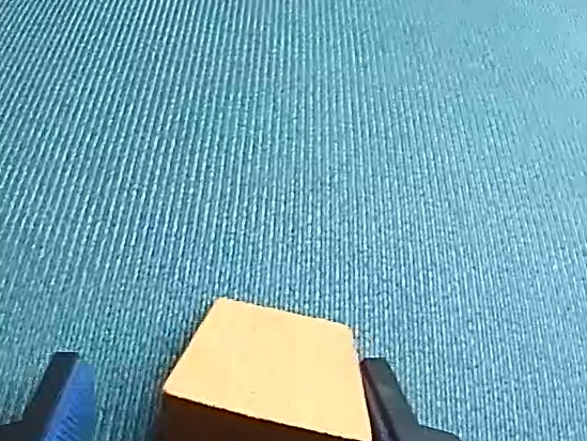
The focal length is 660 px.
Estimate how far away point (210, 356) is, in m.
0.11
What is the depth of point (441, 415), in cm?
12.7
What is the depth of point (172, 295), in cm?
14.3
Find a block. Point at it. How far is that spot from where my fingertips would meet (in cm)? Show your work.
Where the fingertips would meet: at (214, 369), depth ≈ 13.1 cm
Block: at (265, 408), depth ≈ 9.7 cm
Forward = object depth - fingertip depth = 9.7 - 13.1 = -3.4 cm
Right of the fingertips ≈ 0.8 cm
Down from the fingertips ≈ -0.3 cm
Distance = sqrt(forward^2 + right^2 + down^2) = sqrt((-3.4)^2 + 0.8^2 + (-0.3)^2) = 3.5 cm
